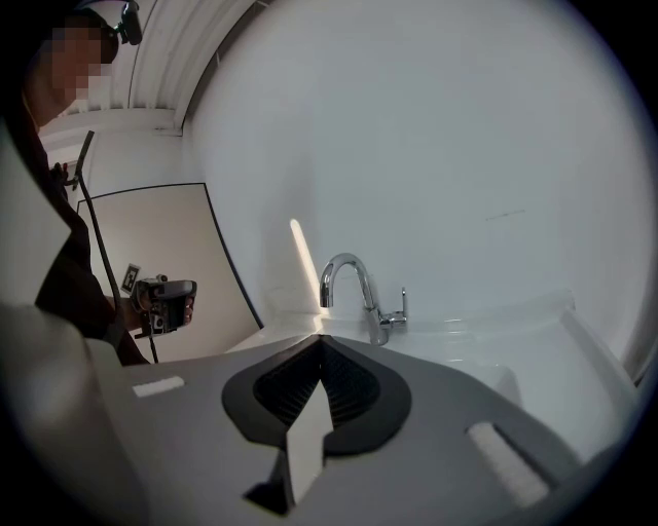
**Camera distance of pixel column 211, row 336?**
Approximately 66.2 cm.

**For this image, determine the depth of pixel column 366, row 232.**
Approximately 39.7 cm.

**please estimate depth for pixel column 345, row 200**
Approximately 40.4 cm.

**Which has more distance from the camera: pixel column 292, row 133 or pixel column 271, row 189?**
Pixel column 271, row 189.

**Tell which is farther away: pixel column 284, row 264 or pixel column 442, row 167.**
Pixel column 284, row 264.

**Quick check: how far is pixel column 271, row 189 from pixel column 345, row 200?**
Approximately 31.6 cm.

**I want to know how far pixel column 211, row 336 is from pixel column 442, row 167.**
Approximately 112.0 cm.

